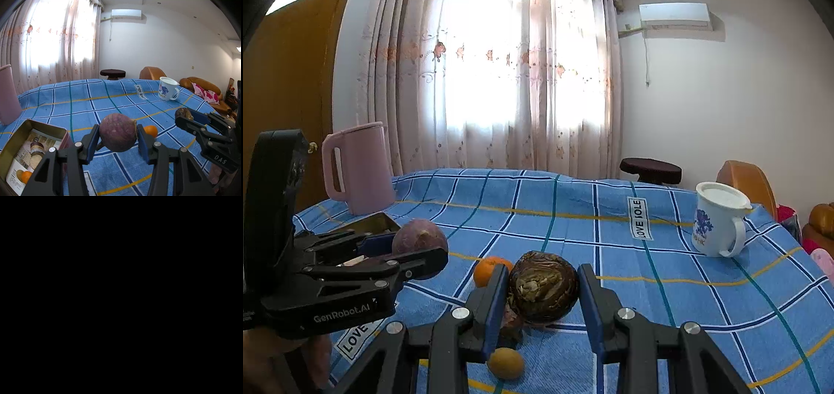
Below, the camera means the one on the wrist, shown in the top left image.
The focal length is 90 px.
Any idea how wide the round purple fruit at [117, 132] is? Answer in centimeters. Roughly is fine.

4 centimeters.

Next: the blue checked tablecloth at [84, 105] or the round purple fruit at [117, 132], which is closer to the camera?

The round purple fruit.

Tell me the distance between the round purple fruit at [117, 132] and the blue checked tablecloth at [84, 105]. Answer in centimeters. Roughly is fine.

25 centimeters.

